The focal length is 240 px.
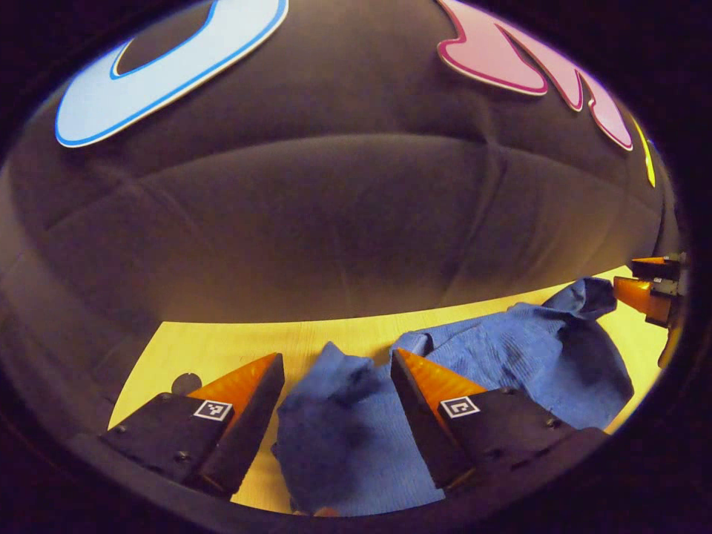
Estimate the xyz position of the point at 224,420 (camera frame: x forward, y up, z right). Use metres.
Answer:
(0.054, -0.058, -0.042)

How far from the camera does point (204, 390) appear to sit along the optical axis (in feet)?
0.26

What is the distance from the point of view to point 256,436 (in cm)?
7.4

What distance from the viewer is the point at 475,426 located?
5.2 cm

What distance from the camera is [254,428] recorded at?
0.07m

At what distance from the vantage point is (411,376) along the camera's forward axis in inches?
4.18

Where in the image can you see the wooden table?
[216, 349]

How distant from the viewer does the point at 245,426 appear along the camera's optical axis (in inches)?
2.52

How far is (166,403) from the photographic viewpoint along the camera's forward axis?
52 mm

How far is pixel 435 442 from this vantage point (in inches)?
2.27

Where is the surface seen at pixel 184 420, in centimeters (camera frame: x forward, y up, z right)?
(4.6, -5.8, -5.5)
